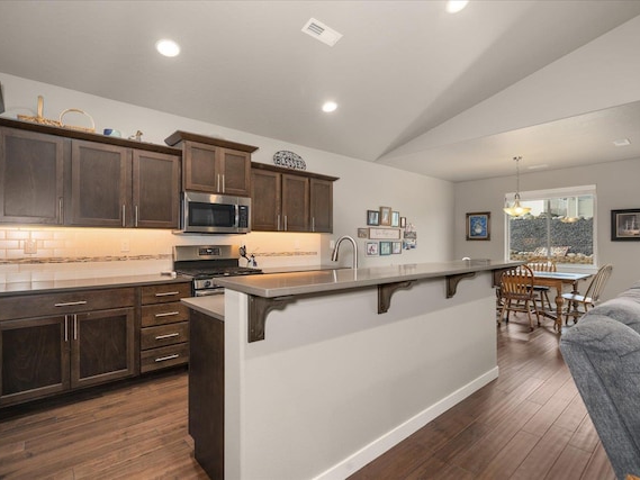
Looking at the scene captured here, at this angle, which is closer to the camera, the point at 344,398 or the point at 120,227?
the point at 344,398

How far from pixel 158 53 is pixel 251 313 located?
104 inches

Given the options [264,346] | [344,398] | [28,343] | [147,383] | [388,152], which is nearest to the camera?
[264,346]

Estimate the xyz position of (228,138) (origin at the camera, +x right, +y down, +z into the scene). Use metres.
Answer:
(-1.11, -1.24, 4.16)

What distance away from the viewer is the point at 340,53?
325 cm

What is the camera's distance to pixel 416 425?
2.23 meters

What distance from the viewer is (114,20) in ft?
8.43

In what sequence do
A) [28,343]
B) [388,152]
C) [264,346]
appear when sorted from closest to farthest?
[264,346], [28,343], [388,152]

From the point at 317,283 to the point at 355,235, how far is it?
4.06m

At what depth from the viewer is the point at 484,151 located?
16.5ft

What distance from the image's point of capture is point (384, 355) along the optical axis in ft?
6.71

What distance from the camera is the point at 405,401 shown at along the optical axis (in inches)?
86.0

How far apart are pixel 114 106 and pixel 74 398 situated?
265 centimetres

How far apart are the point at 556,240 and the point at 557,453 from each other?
17.5 ft

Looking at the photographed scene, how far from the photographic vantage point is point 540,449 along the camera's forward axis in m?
2.02

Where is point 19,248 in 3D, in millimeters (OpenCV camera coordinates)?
(-2517, 75, 2901)

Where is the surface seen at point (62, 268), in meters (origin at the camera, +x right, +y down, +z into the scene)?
(-2.31, 0.25, 3.09)

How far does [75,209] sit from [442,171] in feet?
18.9

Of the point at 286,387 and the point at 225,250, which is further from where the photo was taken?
the point at 225,250

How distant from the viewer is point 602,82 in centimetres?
343

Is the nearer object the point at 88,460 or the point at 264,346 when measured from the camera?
the point at 264,346

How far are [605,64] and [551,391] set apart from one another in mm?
3281

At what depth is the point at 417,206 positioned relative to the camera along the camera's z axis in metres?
6.70
